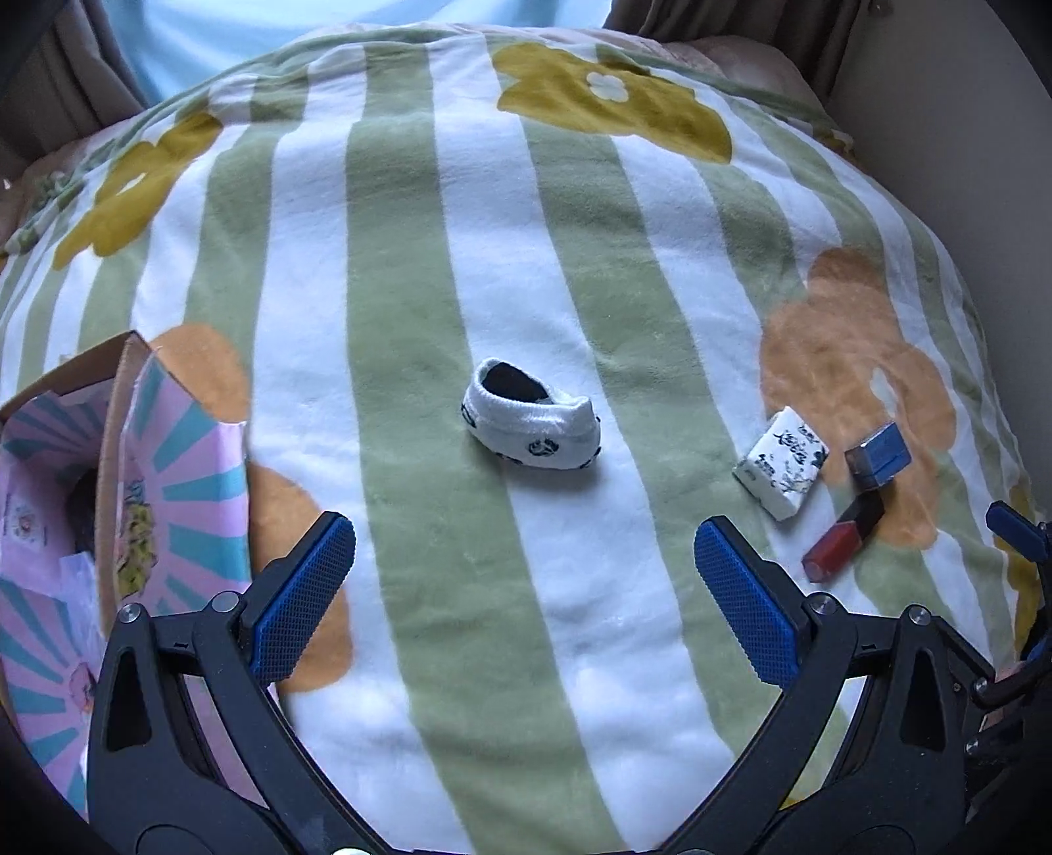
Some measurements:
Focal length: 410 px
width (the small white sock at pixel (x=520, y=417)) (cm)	4.0
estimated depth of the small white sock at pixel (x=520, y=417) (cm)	17.8
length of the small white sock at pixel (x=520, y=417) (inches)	2.7
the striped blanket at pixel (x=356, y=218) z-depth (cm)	24.8
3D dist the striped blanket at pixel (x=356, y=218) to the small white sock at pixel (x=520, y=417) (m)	0.194
